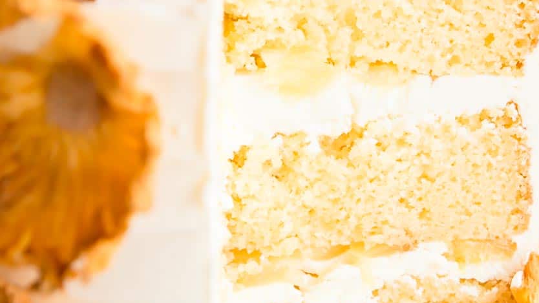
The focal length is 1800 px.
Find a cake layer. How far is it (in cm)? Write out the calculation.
Position in the image: (388, 1)
Edges: (227, 1), (538, 1)
Size in pixels = 538 - 227 = 311 px
Real size: about 8.2 cm
Distance from the camera = focal length * real size / size in pixels = 1800 * 8.2 / 311 = 47.5 cm
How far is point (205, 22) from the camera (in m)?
0.38
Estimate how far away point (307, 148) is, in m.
0.48
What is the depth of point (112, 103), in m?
0.35
